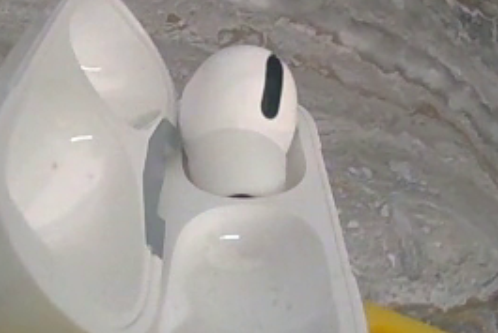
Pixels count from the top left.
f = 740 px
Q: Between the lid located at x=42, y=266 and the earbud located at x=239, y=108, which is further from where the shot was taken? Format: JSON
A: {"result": "earbud"}
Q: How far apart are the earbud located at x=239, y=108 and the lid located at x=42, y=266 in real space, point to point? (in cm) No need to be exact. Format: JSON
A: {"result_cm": 3}
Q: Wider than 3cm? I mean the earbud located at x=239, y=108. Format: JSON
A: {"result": false}
